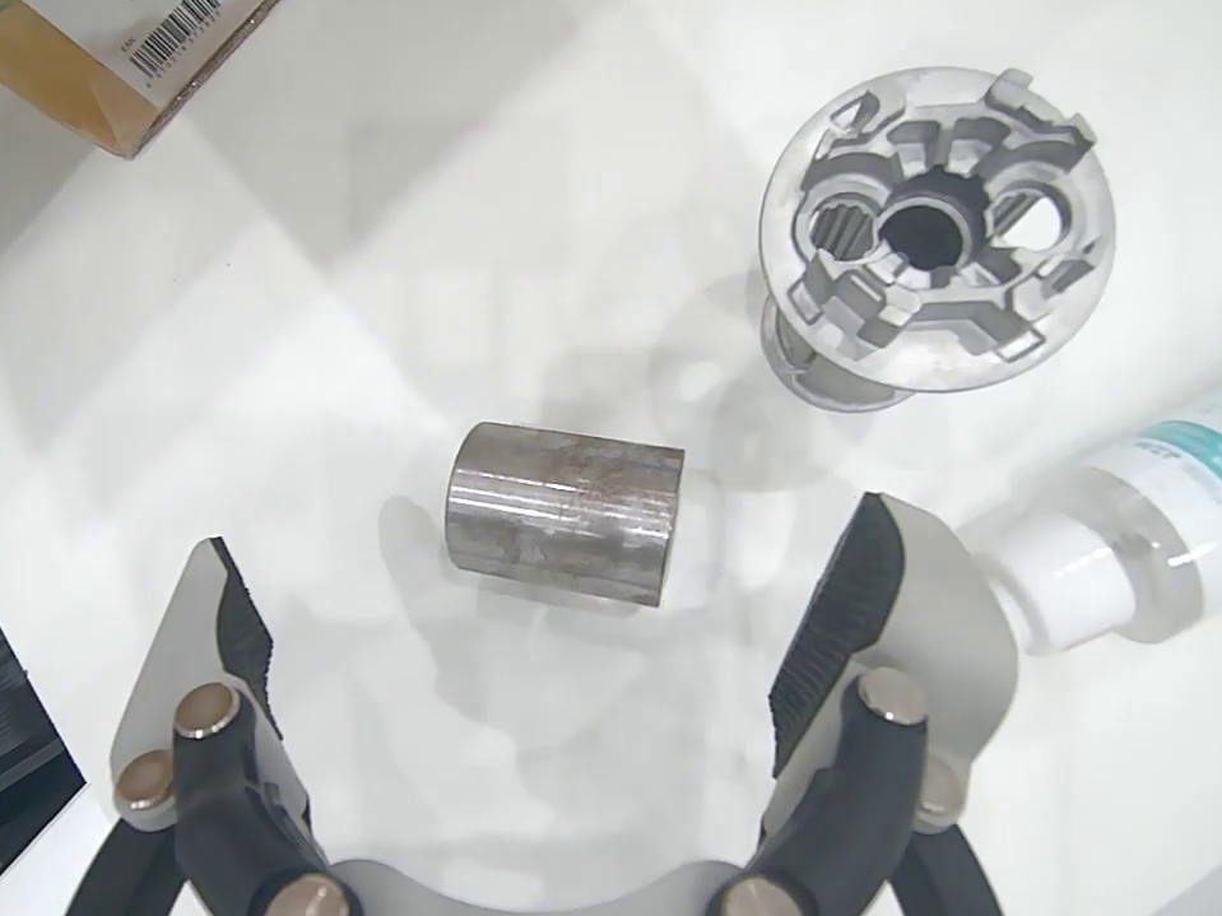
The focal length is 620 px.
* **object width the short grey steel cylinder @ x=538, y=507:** 3.4 centimeters.
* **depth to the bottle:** 10.7 centimeters.
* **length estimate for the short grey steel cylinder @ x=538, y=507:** 5.0 centimeters.
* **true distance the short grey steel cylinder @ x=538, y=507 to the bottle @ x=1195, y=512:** 12.5 centimeters.
